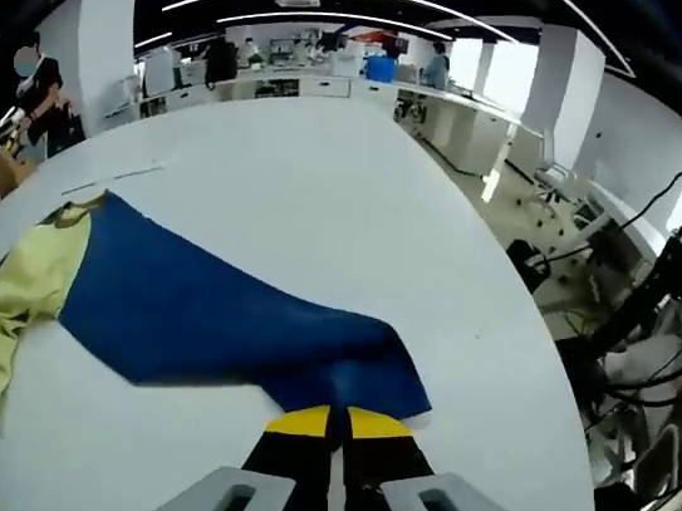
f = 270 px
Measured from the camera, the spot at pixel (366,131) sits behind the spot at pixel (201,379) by 376 mm.
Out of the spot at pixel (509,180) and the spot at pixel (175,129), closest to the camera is the spot at pixel (175,129).
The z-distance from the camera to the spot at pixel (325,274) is 202 mm.
